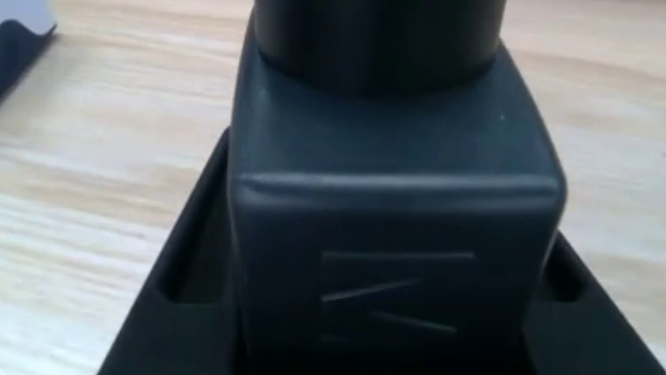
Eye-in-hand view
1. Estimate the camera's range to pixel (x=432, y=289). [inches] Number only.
2.6
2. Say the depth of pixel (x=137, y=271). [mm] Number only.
237
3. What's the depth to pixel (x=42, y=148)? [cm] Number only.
28.9
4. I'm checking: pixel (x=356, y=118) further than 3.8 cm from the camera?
Yes
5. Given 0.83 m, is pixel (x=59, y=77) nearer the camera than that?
Yes
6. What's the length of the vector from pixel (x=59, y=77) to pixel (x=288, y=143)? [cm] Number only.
31.9
